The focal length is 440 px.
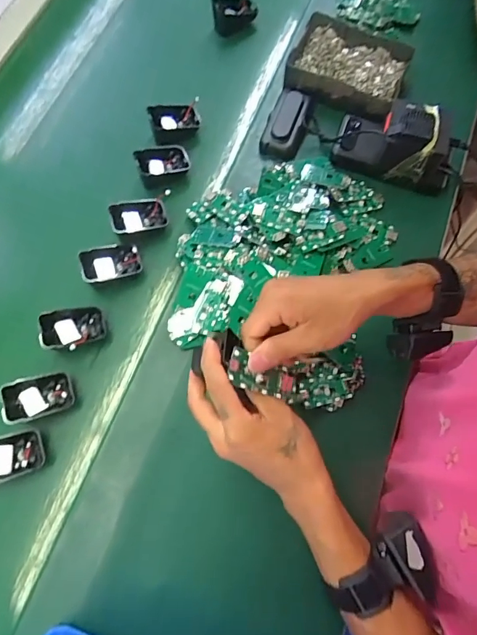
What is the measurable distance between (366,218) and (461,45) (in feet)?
1.09

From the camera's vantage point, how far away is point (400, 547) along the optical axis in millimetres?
365

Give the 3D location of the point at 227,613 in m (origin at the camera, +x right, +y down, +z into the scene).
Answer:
(-0.012, 0.301, 0.446)

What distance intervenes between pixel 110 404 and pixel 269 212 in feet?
0.98

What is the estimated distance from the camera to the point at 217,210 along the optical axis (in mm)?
567

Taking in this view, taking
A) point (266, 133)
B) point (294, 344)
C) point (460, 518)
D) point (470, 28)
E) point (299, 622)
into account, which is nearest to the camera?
point (460, 518)

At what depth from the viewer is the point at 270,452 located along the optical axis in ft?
1.17

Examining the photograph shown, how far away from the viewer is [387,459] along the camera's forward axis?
1.596 ft

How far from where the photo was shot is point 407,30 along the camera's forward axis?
70.2 cm

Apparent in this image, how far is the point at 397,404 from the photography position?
505 mm

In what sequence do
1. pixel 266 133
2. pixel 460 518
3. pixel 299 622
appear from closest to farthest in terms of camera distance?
1. pixel 460 518
2. pixel 299 622
3. pixel 266 133

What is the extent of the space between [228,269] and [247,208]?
0.09 meters

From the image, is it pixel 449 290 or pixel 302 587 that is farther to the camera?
pixel 302 587

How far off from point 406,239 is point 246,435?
1.200ft

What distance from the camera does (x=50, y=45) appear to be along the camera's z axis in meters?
0.90

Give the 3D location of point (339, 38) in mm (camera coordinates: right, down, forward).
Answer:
(151, -418, 659)

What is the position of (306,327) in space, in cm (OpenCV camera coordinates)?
(5.6, 0.8, 36.1)

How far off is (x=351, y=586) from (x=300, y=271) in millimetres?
327

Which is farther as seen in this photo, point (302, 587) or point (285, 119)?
point (285, 119)

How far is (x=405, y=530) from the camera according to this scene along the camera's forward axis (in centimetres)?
36.4

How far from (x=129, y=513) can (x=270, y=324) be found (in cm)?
26.4

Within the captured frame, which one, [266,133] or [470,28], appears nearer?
[266,133]

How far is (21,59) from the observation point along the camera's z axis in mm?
894
